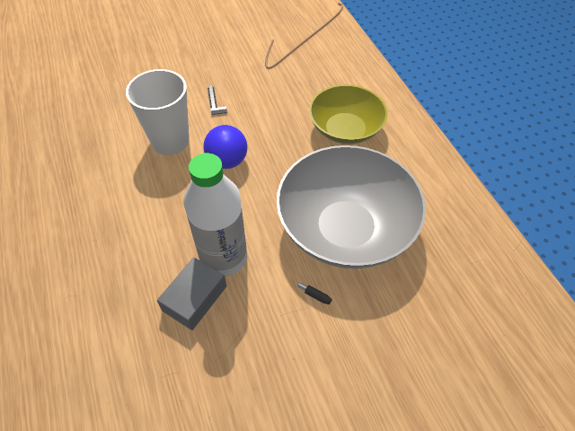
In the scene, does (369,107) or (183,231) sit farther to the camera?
(369,107)

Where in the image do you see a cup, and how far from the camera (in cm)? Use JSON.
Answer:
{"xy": [164, 119], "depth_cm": 60.9}

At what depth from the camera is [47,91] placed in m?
0.74

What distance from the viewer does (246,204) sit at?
625 millimetres

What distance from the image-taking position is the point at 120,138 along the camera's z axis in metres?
0.69

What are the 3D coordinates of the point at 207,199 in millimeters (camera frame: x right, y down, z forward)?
(-75, -15, 462)

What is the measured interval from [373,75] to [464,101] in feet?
4.66

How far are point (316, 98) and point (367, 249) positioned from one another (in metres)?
0.23

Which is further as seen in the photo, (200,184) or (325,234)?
(325,234)

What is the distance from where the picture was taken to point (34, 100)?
2.402 feet

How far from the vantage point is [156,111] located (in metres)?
0.59

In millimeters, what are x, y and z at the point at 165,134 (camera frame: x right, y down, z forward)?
(-155, -104, 633)

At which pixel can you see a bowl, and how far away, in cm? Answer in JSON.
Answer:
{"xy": [348, 113], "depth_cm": 71.3}

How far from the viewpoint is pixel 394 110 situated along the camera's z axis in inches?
28.45

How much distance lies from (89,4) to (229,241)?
60.8 cm

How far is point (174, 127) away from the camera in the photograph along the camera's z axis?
63.0 centimetres

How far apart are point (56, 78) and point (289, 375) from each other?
576mm

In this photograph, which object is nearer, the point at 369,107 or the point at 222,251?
the point at 222,251

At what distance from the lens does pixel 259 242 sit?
59.3cm
